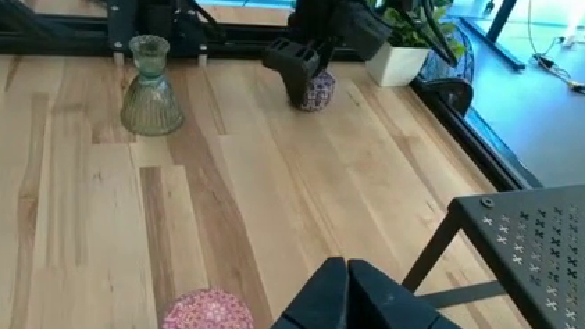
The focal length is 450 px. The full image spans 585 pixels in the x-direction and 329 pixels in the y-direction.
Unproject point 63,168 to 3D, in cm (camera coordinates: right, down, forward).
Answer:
(-22.1, 0.5, 44.4)

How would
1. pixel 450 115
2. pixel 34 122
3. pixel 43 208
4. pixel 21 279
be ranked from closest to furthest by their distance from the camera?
pixel 21 279 → pixel 43 208 → pixel 34 122 → pixel 450 115

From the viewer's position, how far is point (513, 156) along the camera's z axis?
2312 mm

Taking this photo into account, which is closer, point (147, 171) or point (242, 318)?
point (242, 318)

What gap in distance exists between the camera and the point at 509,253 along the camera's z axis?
272 mm

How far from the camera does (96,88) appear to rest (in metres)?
0.557

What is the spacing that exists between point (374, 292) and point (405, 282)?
29.6 cm

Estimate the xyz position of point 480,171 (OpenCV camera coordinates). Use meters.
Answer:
(0.241, 0.009, 0.572)

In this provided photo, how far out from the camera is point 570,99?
294.2 centimetres

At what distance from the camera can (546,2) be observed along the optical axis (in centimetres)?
423.3

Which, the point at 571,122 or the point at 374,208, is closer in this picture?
the point at 374,208

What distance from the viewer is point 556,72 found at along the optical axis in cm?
322.0

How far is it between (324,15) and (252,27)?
245 mm

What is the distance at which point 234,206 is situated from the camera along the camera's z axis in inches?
17.63

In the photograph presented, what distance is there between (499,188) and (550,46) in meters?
3.672

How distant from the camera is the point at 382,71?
2.210 feet

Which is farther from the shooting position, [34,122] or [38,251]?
[34,122]

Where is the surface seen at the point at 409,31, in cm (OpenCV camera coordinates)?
(16.1, -18.2, 63.1)

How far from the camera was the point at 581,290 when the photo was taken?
25.8 cm

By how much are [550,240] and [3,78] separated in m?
0.580

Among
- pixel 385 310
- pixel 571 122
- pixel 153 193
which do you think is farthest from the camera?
pixel 571 122

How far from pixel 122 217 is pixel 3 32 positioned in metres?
0.331

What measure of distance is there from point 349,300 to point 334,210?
1.273 feet
